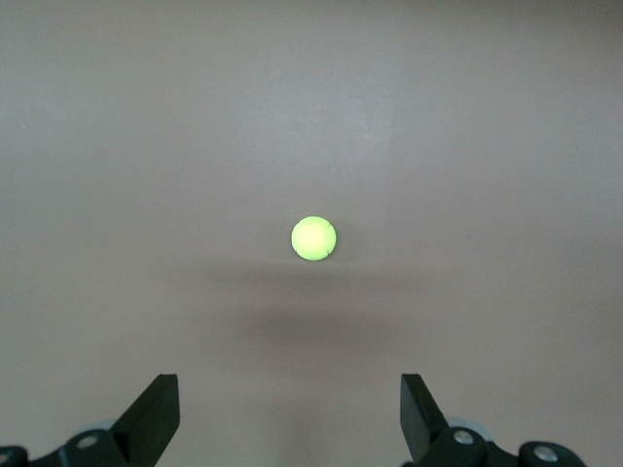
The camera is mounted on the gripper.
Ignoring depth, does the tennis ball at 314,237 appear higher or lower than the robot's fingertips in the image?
The tennis ball at 314,237 is higher in the image.
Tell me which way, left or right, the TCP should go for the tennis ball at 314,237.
My answer: right.
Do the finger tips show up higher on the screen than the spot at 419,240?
No.
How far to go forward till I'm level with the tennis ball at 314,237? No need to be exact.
The tennis ball at 314,237: 38 cm.
